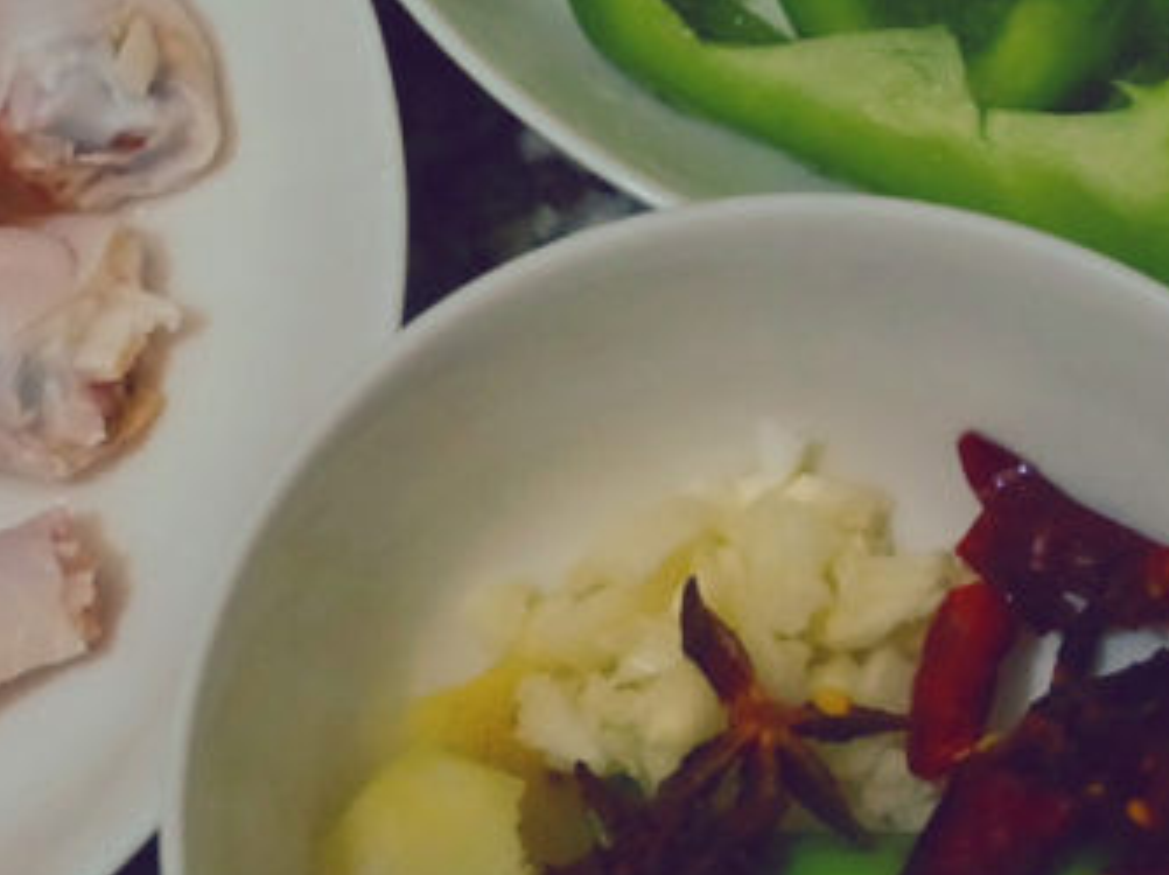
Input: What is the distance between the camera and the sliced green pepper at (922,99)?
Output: 357 mm
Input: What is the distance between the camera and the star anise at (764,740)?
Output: 337 mm
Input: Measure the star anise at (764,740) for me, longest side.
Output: 27 mm
